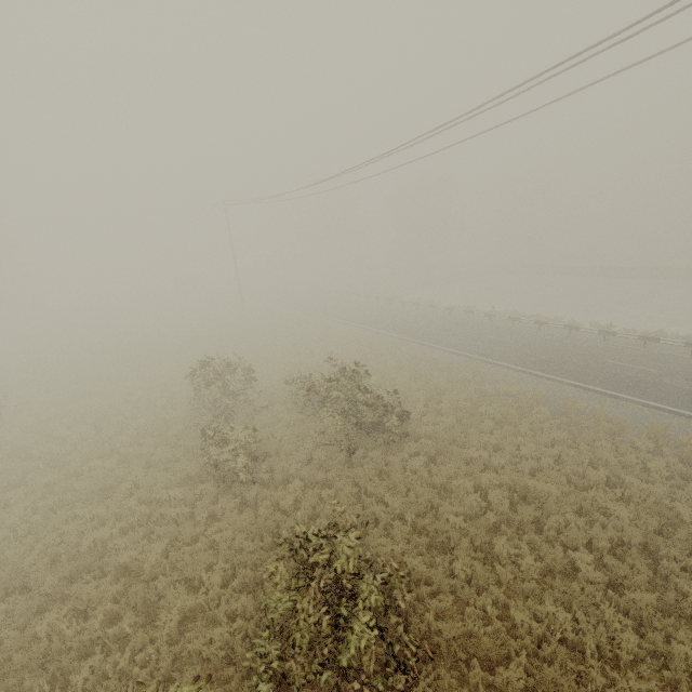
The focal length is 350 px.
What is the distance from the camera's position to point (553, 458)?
38.4 feet

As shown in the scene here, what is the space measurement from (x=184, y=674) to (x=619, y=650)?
324 inches

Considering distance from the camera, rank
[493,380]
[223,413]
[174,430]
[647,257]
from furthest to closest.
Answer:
1. [647,257]
2. [493,380]
3. [223,413]
4. [174,430]

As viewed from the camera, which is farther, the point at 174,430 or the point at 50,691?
the point at 174,430

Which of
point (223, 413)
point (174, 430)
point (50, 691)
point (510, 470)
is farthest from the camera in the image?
point (223, 413)

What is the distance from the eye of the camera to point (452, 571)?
325 inches

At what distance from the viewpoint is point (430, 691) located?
5848mm

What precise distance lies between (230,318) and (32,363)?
55.9 feet

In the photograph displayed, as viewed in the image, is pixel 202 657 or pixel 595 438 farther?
pixel 595 438

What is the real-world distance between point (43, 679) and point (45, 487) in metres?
8.16

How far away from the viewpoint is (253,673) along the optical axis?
668cm

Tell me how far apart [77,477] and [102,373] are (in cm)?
1288

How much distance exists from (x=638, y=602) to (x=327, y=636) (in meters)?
6.27

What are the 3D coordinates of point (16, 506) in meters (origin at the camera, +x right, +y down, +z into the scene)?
(-10.65, 5.20, 11.20)

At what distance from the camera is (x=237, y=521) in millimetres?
9758

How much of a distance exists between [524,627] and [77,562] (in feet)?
34.2

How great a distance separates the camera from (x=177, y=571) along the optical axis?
8.87 meters

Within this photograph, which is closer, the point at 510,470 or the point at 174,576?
the point at 174,576

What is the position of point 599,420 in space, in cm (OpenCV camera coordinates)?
(972, 284, 1326)
